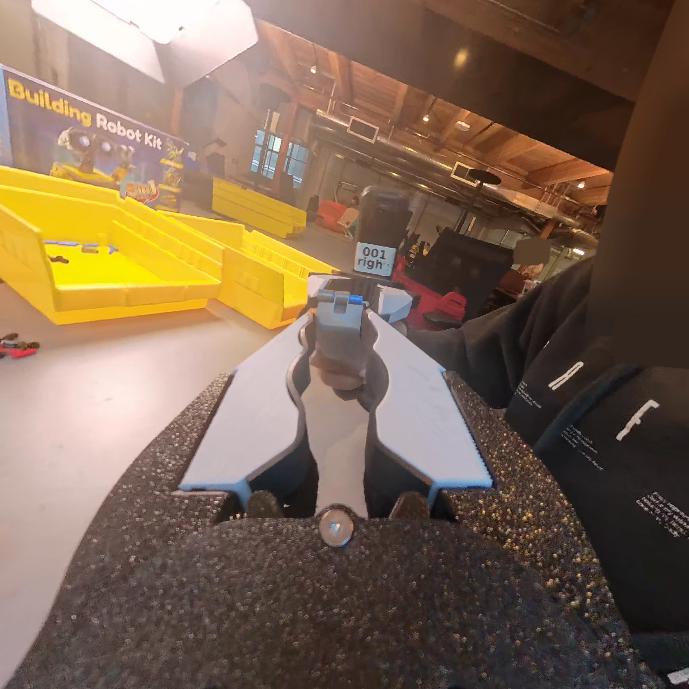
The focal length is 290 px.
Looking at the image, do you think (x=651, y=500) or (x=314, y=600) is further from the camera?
(x=651, y=500)

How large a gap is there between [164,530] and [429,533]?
50mm

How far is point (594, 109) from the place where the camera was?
3.16 meters

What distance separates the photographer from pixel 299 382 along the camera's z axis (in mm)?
97

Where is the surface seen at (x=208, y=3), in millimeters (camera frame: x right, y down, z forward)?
(-221, -555, 470)

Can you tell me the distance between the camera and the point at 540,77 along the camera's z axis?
3.08 metres

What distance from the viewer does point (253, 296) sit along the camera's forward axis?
474 millimetres

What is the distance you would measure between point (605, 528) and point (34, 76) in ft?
2.70

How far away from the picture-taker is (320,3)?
3.02 meters

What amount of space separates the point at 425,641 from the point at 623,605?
0.661ft

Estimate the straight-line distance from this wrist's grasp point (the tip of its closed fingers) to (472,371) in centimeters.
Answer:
29.9

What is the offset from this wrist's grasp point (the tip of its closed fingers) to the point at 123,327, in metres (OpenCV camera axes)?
(-0.268, -0.006, 0.198)

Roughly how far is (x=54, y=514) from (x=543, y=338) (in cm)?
42.6

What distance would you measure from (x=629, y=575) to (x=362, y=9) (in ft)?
15.02

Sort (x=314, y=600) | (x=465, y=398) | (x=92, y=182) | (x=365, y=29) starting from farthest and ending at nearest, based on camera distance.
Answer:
(x=365, y=29)
(x=92, y=182)
(x=465, y=398)
(x=314, y=600)

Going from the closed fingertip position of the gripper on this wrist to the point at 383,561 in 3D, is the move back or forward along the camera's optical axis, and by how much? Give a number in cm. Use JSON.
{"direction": "back", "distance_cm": 10.5}

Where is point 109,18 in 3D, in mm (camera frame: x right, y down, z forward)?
(-396, -550, 487)

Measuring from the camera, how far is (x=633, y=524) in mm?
165

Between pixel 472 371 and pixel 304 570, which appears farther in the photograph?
pixel 472 371

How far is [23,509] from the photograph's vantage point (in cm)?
16.7

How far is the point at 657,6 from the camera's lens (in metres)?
2.54

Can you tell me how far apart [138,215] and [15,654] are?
56.8cm

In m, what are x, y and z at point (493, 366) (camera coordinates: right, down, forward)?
(0.191, 0.028, 0.371)

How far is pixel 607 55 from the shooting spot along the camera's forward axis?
2769 mm

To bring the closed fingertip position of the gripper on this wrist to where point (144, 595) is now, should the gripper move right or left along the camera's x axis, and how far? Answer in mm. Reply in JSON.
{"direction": "left", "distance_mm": 30}

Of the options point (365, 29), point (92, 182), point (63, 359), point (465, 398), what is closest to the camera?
point (465, 398)

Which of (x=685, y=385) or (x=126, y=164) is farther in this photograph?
(x=126, y=164)
